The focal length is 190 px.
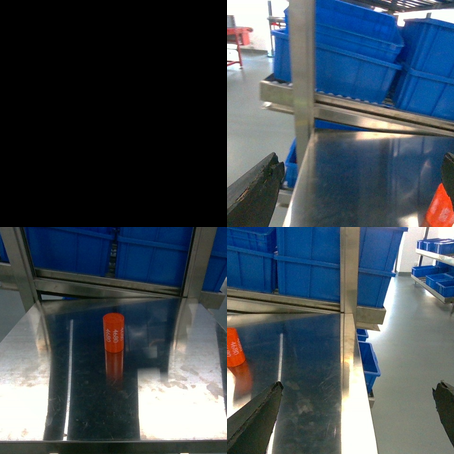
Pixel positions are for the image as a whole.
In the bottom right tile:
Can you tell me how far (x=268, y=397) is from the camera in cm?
8.8

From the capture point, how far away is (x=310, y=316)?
2.398 feet

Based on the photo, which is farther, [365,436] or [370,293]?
[370,293]

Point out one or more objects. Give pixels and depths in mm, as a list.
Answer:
- capacitor (229,347): 428 mm

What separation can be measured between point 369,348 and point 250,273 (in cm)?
82.8

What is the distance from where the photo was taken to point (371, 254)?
2.372 ft

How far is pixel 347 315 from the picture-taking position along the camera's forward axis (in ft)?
2.44

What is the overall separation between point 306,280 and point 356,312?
24.3 cm

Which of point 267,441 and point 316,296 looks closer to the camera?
point 267,441

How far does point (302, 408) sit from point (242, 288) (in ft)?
2.34

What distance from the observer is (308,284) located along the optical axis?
78.5 cm

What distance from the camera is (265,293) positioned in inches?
30.69

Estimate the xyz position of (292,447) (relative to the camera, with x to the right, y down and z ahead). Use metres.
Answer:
(-0.073, 0.162, 0.282)

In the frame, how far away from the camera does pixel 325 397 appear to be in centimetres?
37.2

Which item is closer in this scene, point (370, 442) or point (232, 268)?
point (370, 442)

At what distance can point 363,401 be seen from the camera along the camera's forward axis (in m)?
0.36

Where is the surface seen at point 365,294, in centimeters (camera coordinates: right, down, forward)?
(10.7, -19.3, 80.7)

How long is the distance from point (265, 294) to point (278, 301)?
5.5cm
